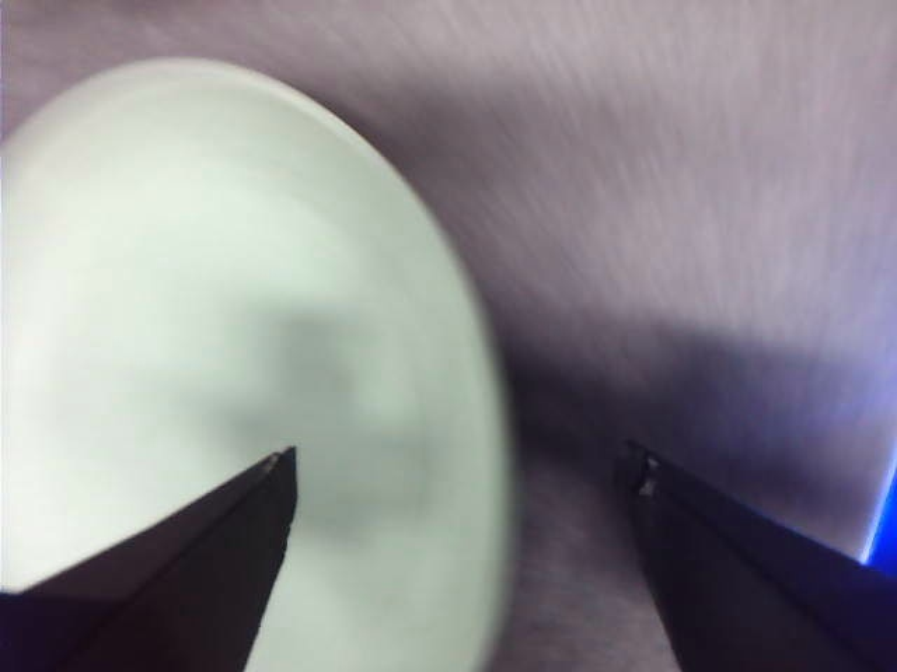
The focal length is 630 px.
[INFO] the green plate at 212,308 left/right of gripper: left
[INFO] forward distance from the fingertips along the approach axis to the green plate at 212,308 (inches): 2.4
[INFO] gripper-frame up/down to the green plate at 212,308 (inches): up by 0.6
